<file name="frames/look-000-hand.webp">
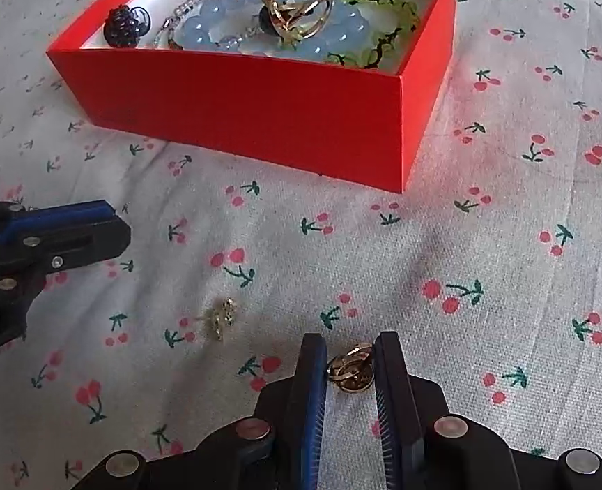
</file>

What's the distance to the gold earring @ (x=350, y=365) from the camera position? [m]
About 0.122 m.
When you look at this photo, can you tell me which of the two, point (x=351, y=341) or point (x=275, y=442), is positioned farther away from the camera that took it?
Point (x=351, y=341).
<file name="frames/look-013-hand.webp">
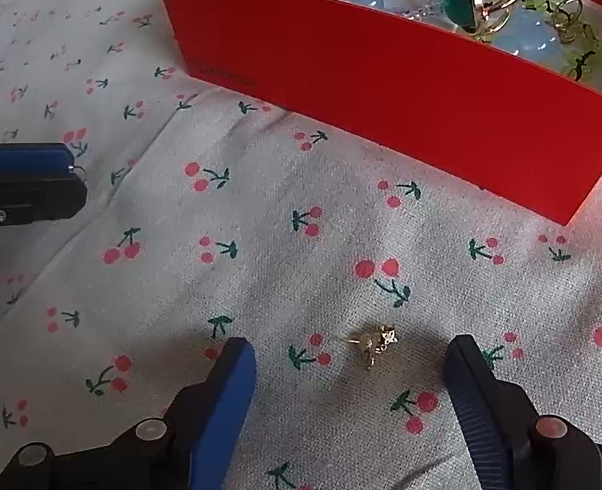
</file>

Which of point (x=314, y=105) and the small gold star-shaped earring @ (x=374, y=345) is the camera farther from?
Point (x=314, y=105).
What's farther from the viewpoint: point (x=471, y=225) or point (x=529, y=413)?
Point (x=471, y=225).
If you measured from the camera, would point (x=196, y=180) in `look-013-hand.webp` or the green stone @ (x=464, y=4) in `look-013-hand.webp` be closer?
The green stone @ (x=464, y=4) in `look-013-hand.webp`.
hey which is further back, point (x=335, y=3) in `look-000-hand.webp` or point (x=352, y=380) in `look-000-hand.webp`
Point (x=335, y=3) in `look-000-hand.webp`.
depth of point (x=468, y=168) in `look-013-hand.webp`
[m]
About 0.134 m.
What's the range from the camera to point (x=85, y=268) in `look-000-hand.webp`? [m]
About 0.172 m.
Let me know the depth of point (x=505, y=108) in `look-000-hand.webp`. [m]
About 0.164 m.
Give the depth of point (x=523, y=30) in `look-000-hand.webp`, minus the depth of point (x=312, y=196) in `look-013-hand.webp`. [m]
0.037 m.
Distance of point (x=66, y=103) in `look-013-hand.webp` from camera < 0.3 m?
Yes.
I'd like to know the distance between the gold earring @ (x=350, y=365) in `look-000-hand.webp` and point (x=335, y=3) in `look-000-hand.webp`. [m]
About 0.142 m.
